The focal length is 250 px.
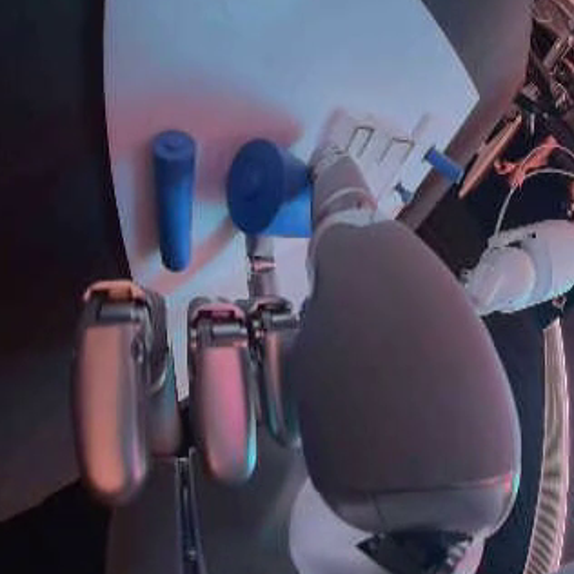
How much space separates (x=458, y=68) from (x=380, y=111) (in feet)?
0.356

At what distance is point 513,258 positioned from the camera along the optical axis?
0.948 ft

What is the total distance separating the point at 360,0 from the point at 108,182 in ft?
0.381

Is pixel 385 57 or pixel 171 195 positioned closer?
pixel 171 195

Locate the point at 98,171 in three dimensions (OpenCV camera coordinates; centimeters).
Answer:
(-6.6, -3.1, 6.8)

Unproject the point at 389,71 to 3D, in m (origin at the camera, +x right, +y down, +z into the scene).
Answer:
(0.058, -0.101, 0.113)

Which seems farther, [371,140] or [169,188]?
[371,140]

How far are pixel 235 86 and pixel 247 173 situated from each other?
0.108 ft

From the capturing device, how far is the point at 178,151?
0.070 metres

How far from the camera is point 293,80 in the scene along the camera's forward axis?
0.292 feet

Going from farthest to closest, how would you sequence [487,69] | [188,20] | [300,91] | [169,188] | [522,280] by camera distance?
[522,280]
[487,69]
[300,91]
[169,188]
[188,20]

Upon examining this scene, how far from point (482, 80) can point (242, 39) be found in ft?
1.022

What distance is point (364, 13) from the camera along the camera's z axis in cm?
7.8

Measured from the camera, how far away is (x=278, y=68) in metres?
0.081

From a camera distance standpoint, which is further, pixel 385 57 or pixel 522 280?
pixel 522 280

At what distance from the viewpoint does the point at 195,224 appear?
0.379ft

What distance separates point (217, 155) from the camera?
9.5cm

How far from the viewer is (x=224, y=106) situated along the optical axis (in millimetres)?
81

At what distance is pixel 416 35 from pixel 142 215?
16.5 cm

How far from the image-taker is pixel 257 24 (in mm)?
63

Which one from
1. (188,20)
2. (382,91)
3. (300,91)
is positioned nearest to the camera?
(188,20)

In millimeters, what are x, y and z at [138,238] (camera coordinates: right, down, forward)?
(-66, -16, 98)

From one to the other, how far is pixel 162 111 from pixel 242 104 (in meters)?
0.031
